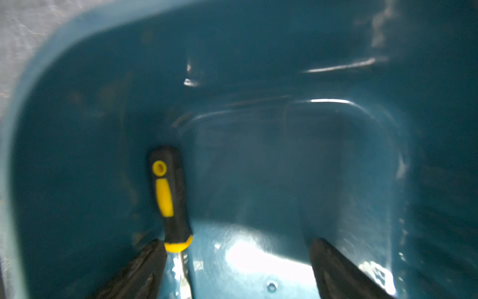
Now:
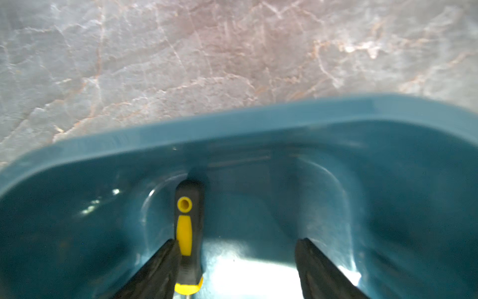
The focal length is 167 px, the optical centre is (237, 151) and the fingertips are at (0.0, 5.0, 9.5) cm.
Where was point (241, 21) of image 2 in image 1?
out of view
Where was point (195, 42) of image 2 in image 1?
out of view
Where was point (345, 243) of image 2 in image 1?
[382, 232]
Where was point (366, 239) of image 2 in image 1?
[411, 224]
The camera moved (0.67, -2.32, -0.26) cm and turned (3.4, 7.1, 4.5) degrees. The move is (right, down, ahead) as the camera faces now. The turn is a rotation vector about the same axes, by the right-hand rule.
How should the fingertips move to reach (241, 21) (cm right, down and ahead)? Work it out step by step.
Same point in image 1: out of view, so can't triangulate
Depth by eye: about 10.2 cm
Right of the camera: about 0.3 cm
Down from the camera: about -7.4 cm
From the fingertips = (right, down, depth) - fingertips = (0.3, -7.4, 10.2) - (0.0, 5.0, 9.5) = (0.3, -12.4, 0.7) cm
Between the fingers? no
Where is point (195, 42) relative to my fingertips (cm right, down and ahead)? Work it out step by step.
Same point in image 1: out of view, so can't triangulate
Depth by eye: about 10.5 cm
Right of the camera: about -2.6 cm
Down from the camera: about -6.4 cm
From the fingertips = (right, down, depth) - fingertips = (-2.6, -6.4, 10.5) - (0.0, 5.0, 9.5) = (-2.6, -11.4, 1.0) cm
Between the fingers? no
